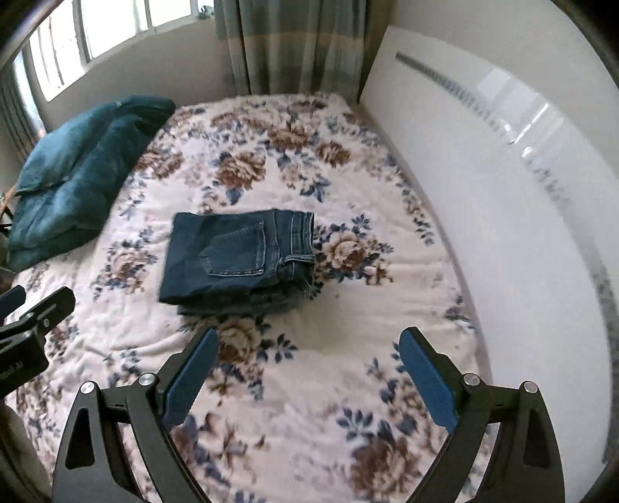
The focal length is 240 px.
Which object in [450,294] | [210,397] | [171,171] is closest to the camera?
[210,397]

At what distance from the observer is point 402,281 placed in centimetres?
49.3

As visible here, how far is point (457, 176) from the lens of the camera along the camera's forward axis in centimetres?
53.1

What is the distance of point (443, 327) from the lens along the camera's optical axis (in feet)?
1.44

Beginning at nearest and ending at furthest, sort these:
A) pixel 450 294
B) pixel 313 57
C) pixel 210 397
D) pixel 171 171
pixel 210 397
pixel 450 294
pixel 171 171
pixel 313 57

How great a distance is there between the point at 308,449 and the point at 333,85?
58.22 inches

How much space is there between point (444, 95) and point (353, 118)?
0.42 metres

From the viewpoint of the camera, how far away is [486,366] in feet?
1.32

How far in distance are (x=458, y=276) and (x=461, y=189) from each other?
0.23 m

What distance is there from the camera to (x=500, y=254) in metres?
0.41

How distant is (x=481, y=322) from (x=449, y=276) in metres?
0.15

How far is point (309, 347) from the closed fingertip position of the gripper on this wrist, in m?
0.31

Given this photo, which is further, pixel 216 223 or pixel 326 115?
pixel 326 115

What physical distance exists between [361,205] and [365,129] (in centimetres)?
43.4

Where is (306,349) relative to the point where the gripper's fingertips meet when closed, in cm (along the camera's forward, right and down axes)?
(28.8, -0.6, 12.3)

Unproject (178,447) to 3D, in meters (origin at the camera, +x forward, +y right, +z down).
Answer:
(0.296, -0.247, 0.351)

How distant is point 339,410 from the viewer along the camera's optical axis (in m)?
0.36

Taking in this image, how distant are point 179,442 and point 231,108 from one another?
46.09 inches

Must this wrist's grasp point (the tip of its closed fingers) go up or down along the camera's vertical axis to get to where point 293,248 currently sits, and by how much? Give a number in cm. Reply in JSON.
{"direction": "up", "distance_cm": 5.7}

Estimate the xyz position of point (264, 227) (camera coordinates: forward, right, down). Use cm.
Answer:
(42.5, -8.0, -6.2)

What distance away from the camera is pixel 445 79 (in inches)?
18.88

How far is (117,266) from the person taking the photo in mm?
479

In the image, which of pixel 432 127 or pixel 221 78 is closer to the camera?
pixel 432 127

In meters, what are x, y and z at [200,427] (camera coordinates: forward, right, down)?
(0.326, -0.198, 0.305)

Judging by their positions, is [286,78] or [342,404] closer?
[342,404]

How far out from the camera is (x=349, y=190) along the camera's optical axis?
62.2 cm

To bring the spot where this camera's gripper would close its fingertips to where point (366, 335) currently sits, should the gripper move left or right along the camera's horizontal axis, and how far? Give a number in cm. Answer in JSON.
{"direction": "right", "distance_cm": 11.0}
